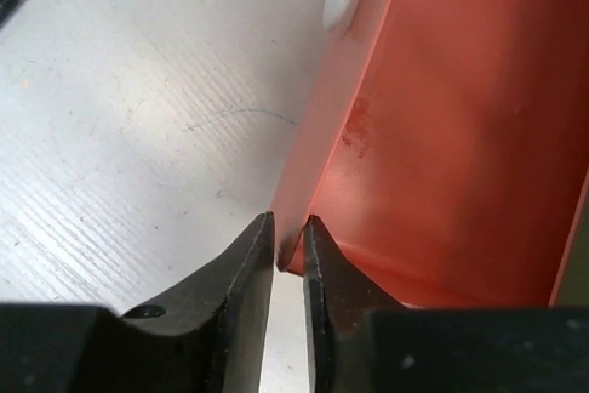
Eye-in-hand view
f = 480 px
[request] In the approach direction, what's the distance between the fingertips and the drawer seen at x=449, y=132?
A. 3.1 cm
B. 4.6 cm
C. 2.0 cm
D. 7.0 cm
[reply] D
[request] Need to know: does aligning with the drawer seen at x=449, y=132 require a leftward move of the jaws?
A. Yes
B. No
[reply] B
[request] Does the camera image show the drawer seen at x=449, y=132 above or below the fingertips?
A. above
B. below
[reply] A
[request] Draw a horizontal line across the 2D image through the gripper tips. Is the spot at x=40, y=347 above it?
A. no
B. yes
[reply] A
